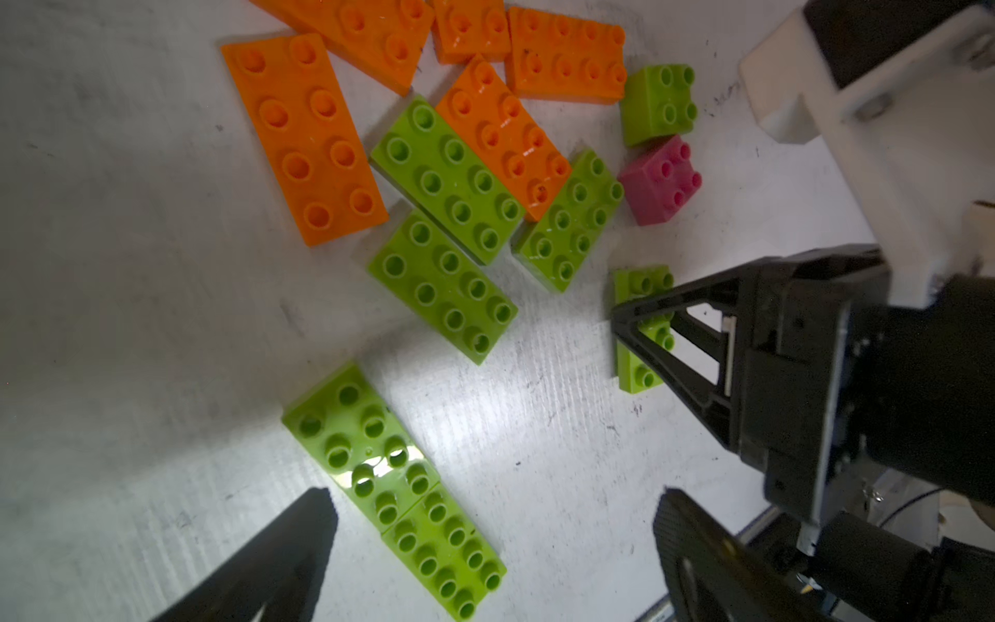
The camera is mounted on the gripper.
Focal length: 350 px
Operator: If you had to nudge the small pink brick at <661, 182> out of the gripper's reach, which direction, right or left, in the camera frame would you nudge it?
Robot: right
Operator: Seen from the wrist camera, if the arm fetches the small pink brick at <661, 182> and brings it back to the gripper's starting point, is the trip back a move to the left?
Robot: yes
